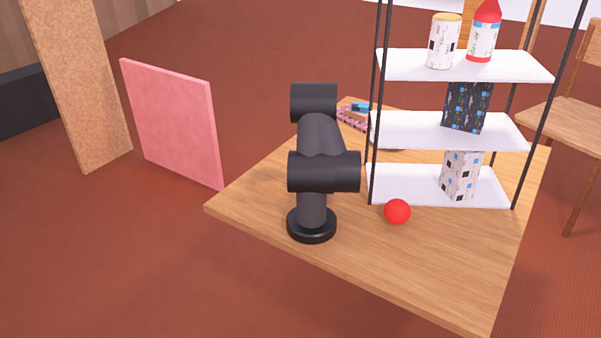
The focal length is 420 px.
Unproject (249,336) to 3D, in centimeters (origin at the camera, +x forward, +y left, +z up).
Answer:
(155.5, 18.9, -61.7)

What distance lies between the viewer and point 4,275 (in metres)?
1.81

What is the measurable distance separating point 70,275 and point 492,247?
65.54 inches

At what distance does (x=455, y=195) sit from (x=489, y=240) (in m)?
0.16

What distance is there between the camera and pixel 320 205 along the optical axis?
3.455 ft

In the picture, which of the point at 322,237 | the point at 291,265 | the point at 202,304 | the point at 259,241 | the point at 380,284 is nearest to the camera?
the point at 380,284

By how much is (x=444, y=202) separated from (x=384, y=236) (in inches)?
9.13

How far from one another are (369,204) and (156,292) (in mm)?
1022

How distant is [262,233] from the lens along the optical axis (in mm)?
1127

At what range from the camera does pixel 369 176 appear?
131.8cm

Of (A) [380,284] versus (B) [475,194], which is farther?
(B) [475,194]

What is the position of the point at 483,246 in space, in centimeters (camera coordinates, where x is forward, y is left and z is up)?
(107.3, -46.7, -19.7)

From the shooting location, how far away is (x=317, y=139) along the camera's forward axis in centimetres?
100.3

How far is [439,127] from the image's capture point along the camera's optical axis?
118.2 cm

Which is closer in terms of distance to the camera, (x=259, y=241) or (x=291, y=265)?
(x=291, y=265)

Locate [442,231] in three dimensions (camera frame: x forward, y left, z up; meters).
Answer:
(1.122, -0.377, -0.165)

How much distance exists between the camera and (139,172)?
243.7 cm

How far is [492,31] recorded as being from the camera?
102.4 cm

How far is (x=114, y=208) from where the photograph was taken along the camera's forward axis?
2175 millimetres

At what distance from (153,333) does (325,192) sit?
0.99 m

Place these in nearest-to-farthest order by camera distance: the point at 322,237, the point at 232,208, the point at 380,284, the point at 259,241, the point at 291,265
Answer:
the point at 380,284, the point at 322,237, the point at 232,208, the point at 291,265, the point at 259,241

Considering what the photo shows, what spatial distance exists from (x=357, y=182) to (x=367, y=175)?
0.35m
